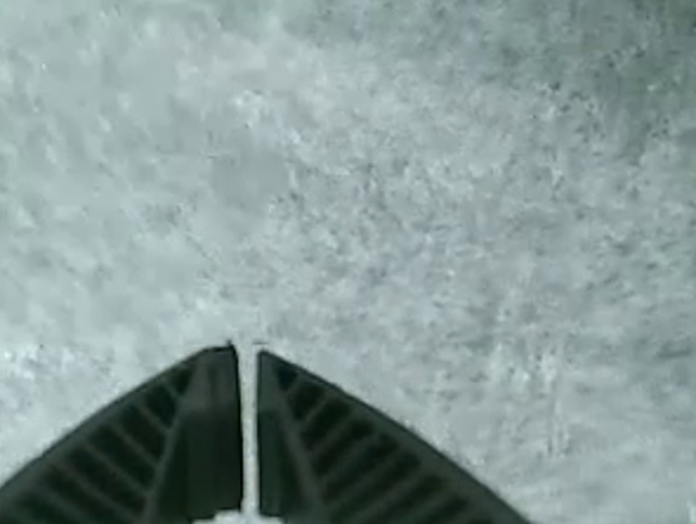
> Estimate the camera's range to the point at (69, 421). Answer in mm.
Its depth is about 264 millimetres.
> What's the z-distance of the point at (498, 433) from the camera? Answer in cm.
Looks like 25.9 centimetres.
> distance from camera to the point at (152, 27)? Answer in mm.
Looks like 246 millimetres.
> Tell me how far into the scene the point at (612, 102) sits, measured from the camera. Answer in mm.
Around 242 millimetres.
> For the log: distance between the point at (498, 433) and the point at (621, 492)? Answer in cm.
Estimated: 3.2 centimetres.
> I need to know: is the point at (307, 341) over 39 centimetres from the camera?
no
